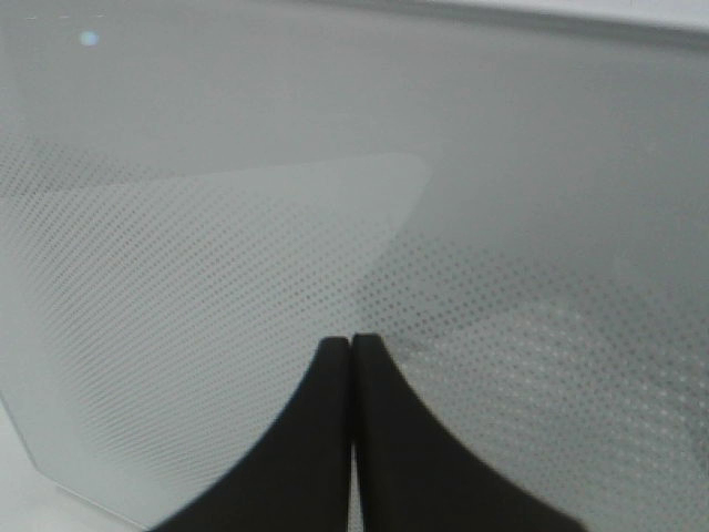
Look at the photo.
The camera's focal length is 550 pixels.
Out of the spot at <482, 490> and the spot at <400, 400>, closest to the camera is the spot at <482, 490>.
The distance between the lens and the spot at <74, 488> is 27.5 cm.
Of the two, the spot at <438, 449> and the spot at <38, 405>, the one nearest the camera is the spot at <438, 449>.
